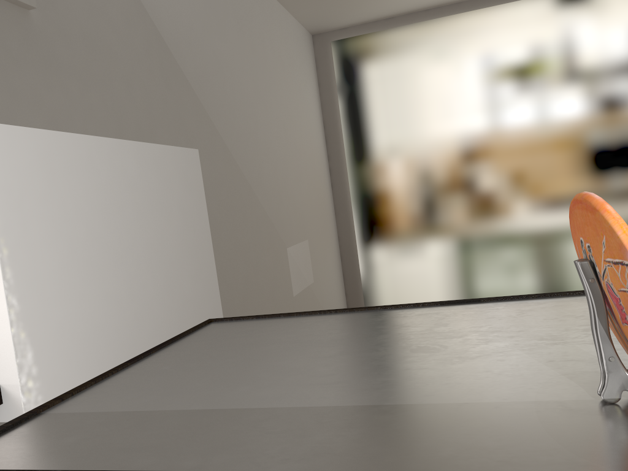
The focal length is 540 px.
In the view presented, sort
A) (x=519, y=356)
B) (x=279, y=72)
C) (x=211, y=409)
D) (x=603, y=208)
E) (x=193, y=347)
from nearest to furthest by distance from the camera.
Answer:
(x=603, y=208) < (x=211, y=409) < (x=519, y=356) < (x=193, y=347) < (x=279, y=72)

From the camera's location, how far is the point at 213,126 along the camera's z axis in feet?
8.14

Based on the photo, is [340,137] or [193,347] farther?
[340,137]

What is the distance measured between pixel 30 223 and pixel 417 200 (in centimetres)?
336

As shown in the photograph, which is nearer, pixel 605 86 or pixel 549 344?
pixel 549 344

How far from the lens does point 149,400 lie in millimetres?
674

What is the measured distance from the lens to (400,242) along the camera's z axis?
4417mm

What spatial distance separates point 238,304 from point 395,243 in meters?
2.17

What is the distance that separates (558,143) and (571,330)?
12.2 ft

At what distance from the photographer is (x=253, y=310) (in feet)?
8.83

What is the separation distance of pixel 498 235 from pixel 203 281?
8.99 ft

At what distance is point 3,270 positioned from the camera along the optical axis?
129cm

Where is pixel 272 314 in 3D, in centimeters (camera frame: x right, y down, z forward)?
(-8, 16, 111)

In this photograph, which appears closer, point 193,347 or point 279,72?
point 193,347

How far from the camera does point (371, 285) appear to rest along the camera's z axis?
4.51 meters

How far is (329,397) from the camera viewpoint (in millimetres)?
602

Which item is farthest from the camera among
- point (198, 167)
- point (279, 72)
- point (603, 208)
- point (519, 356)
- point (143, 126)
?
point (279, 72)

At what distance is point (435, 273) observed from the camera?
436cm

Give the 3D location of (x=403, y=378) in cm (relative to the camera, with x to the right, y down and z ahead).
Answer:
(10, 17, 63)

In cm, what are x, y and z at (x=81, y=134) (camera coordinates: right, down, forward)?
(-69, -30, 161)

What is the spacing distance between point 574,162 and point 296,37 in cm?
225

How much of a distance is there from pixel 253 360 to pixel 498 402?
0.38m

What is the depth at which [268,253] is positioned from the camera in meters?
2.97
